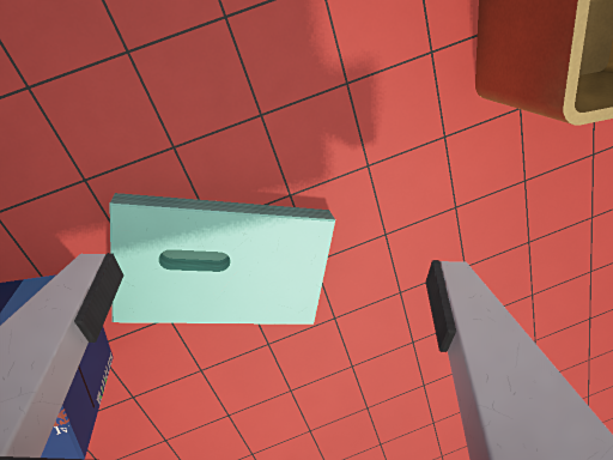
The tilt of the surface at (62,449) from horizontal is 0°.
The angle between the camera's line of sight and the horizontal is 62°.
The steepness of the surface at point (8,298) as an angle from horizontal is 90°.
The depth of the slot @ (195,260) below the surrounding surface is 0.7 cm.
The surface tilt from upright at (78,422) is 0°.
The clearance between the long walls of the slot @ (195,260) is 0.7 cm.
